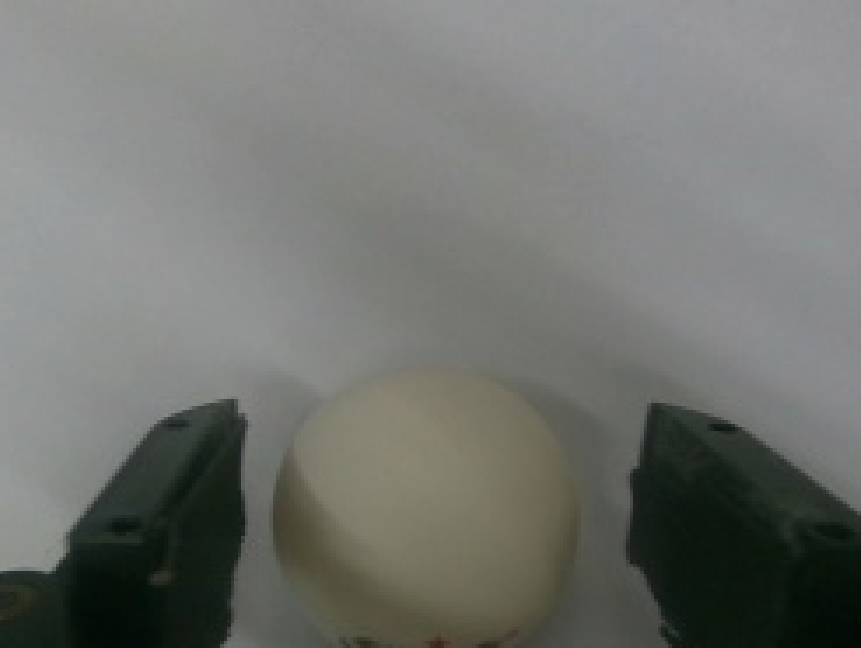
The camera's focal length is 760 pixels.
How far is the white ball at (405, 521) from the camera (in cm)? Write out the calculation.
True span ≈ 3.1 cm
Edges: (274, 521), (575, 521)
Span in pixels = 575 − 274 = 301 px
Distance from the camera = focal length × true span / span in pixels = 760 × 3.1 / 301 = 7.8 cm
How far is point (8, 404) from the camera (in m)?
0.125
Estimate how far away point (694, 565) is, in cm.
8.3
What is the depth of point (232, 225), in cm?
13.0
